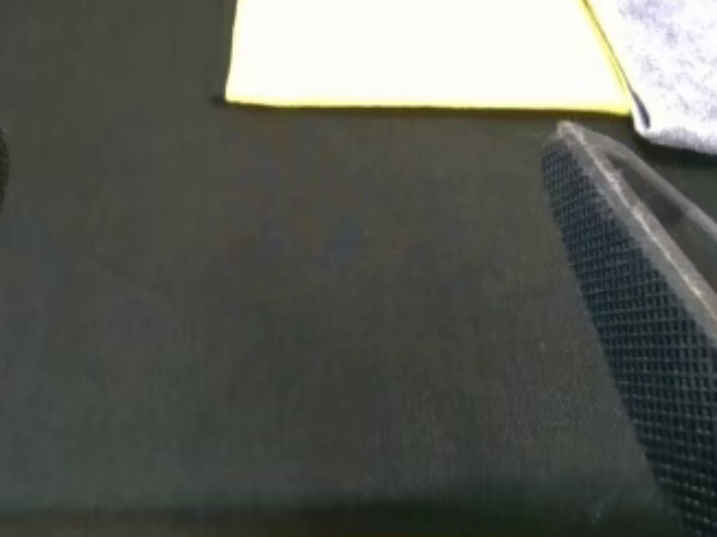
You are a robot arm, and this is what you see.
The distance between the camera and the spot at (511,524) comes out to 295 millimeters.
The depth of the spot at (36,286) is 316 millimeters.
The camera sees the spot at (514,231) at a depth of 386 millimeters.
Ranking the spot at (308,483) and the spot at (704,128) by depth, the farther comes out as the spot at (704,128).
The spot at (55,117) appears at a camera distance of 380 millimeters.
